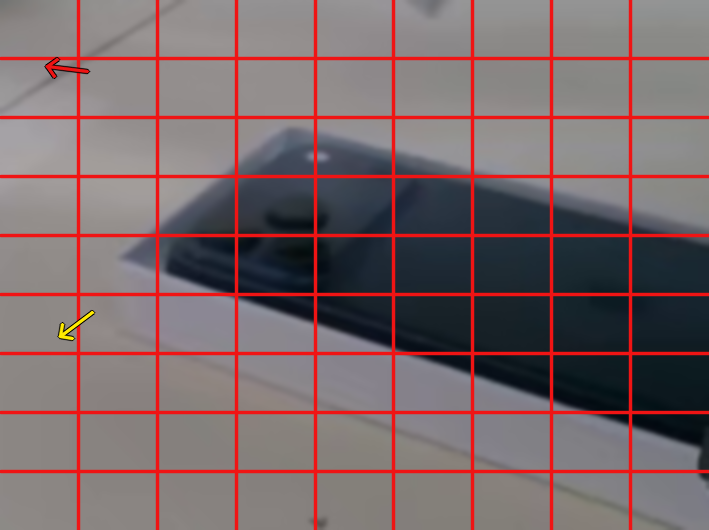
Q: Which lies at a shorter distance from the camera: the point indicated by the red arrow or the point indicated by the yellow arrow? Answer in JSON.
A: {"result": "point indicated by the yellow arrow"}
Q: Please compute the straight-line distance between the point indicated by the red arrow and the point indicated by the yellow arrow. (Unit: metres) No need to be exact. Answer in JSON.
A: {"result_m": 0.17}
